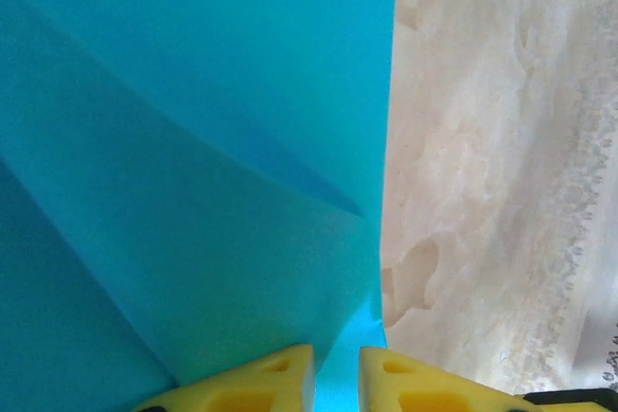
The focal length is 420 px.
Query: Should the gripper go up or down in the onboard camera view so it's aimed squarely at the teal paper @ x=194, y=104?
a. down
b. up
Result: b
Query: Tell me the sideways distance I'd have to cover to line up with the teal paper @ x=194, y=104.
a. right by 0.021 metres
b. left by 0.021 metres
Result: b
Query: Camera-to-teal paper @ x=194, y=104 range?
a. 0.061 metres
b. 0.015 metres
c. 0.038 metres
d. 0.024 metres
Result: a
